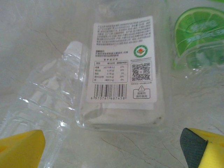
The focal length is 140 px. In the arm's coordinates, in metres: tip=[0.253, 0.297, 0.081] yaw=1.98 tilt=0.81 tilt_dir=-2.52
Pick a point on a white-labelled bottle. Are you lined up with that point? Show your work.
White-labelled bottle: at (122, 70)
Spot straight below the gripper: (125, 134)
Error right in the picture ≈ 0.006 m, ignoring height (the point only appears left of the landing spot because of the viewpoint)
Error up in the picture ≈ 0.055 m
Picture right, in the arm's axes = (cos(yaw), sin(yaw)) = (cos(1.98), sin(1.98)) = (-0.398, 0.917)
Picture up, in the arm's axes = (-sin(yaw), cos(yaw)) = (-0.917, -0.398)
Move = error right * picture right + error up * picture up = 0.006 * (-0.398, 0.917) + 0.055 * (-0.917, -0.398) = (-0.053, -0.016) m
Target = tip + move = (0.253, 0.297) + (-0.053, -0.016) = (0.200, 0.281) m
Length of the move = sqrt((-0.053)^2 + (-0.016)^2) = 0.055 m
Lined up (within 0.02 m)? 0.055 >= 0.02, so no
